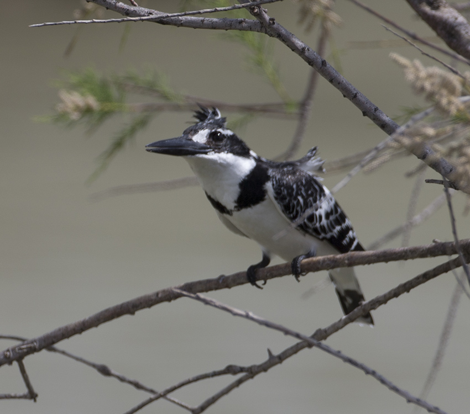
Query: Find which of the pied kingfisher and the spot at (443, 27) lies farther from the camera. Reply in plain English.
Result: It would be the pied kingfisher.
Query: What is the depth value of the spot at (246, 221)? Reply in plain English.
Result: Estimated at 54.3 cm.
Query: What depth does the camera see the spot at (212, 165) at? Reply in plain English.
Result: Estimated at 52.7 cm.
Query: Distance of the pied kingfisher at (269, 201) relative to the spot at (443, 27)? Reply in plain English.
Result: Estimated: 21.5 cm.
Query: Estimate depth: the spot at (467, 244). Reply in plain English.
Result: Around 36.7 cm.
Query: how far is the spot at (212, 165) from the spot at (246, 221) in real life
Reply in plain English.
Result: That's roughly 4.5 cm.
